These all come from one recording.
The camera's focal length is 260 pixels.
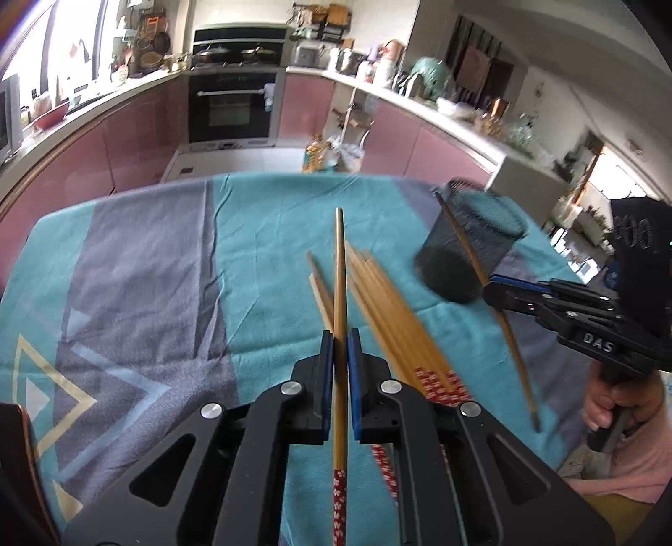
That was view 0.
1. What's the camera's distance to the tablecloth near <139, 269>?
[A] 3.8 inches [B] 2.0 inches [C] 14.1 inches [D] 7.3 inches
[D]
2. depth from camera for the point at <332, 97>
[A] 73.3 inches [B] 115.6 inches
[A]
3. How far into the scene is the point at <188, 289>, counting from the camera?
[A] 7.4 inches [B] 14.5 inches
[A]
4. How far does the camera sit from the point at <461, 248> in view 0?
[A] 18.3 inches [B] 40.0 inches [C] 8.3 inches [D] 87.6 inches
[C]
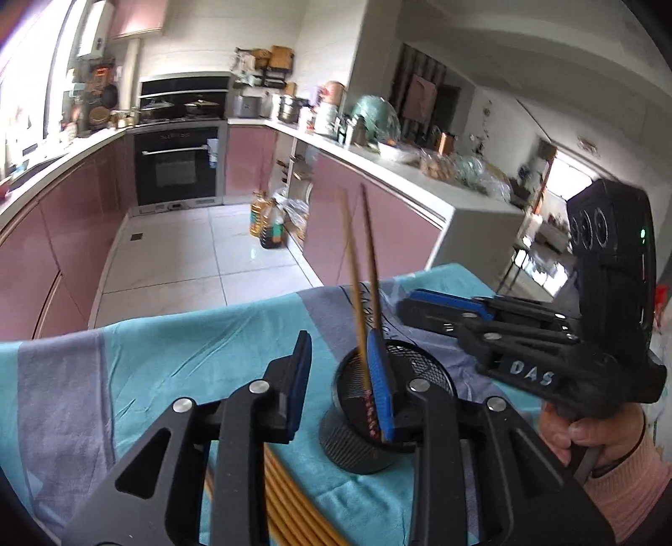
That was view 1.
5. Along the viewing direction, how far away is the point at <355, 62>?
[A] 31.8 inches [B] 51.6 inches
[B]
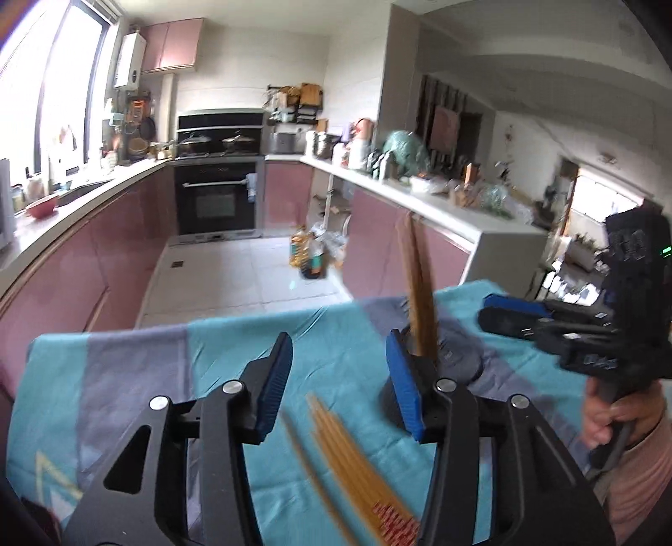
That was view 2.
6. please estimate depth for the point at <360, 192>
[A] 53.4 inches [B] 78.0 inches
[A]
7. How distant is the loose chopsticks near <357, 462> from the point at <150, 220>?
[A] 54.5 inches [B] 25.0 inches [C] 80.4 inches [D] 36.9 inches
[C]
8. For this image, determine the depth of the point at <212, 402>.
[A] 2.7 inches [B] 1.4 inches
[A]
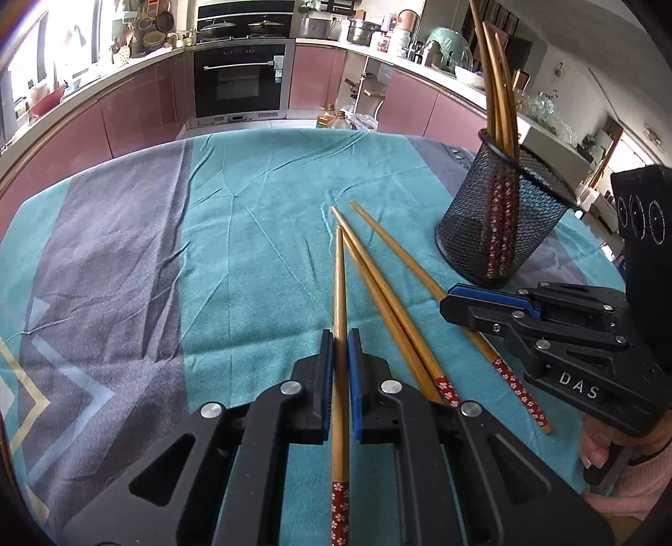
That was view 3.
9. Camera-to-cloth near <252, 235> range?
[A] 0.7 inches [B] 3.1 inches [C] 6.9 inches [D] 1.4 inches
[C]
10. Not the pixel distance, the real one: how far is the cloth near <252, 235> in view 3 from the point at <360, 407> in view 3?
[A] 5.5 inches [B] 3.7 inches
[A]
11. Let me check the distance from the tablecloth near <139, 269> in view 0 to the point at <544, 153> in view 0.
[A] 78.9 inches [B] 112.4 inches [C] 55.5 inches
[C]
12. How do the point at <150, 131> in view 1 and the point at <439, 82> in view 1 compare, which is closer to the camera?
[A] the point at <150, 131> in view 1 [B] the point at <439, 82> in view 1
[A]
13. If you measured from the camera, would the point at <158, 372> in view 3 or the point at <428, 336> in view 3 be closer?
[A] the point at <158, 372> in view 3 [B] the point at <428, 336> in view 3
[A]
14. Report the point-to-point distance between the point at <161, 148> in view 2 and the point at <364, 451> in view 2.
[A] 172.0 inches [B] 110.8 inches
[B]
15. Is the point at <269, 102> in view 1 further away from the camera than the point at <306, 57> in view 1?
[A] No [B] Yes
[B]
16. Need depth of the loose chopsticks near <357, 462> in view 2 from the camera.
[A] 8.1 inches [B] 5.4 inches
[A]
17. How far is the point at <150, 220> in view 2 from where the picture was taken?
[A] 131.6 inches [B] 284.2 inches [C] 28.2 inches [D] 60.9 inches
[D]
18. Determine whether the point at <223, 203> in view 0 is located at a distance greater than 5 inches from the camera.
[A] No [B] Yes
[B]
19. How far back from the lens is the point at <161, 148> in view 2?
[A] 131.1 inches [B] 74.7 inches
[B]
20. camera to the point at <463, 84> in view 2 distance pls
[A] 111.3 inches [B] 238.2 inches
[A]
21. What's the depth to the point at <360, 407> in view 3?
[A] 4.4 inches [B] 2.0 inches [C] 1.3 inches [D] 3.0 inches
[D]
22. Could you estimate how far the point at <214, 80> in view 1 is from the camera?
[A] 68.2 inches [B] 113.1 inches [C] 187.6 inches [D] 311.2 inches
[A]
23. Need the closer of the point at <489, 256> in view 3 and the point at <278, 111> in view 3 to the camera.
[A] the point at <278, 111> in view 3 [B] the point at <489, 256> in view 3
[B]
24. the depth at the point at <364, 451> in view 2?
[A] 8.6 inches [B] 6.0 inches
[A]
